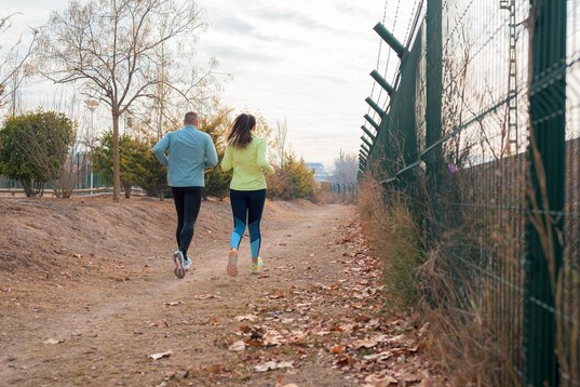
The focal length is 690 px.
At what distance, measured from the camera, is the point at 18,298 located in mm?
6556

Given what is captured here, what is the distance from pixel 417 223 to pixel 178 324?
2.18m

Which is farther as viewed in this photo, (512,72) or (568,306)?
(512,72)

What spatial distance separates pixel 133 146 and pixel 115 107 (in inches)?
151

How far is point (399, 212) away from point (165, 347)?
2727 millimetres

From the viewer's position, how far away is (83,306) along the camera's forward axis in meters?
6.56

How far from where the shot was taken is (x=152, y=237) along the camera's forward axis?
1380 centimetres

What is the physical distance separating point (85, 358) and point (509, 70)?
10.6 ft

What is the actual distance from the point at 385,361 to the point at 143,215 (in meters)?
11.9

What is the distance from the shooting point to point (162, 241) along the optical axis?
45.2ft

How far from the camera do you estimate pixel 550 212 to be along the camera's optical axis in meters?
2.21

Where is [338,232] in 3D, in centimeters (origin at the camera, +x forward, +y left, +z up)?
(1692, -119, -97)

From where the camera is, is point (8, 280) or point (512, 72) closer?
point (512, 72)

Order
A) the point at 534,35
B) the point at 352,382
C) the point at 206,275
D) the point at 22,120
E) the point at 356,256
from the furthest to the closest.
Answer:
the point at 22,120 > the point at 356,256 > the point at 206,275 > the point at 352,382 > the point at 534,35

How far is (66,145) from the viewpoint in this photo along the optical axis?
18564 millimetres

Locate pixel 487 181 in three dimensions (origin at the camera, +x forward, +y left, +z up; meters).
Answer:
(3.39, -0.97, 0.06)

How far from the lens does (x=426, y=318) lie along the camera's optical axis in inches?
167

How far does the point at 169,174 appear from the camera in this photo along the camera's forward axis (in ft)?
27.9

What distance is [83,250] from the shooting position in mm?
10145

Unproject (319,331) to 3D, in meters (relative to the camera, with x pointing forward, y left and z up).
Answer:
(5.08, -0.21, -1.01)

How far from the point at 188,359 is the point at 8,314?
2.25 m

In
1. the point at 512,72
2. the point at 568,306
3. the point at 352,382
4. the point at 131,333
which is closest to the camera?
the point at 568,306

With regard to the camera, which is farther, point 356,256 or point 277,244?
point 277,244
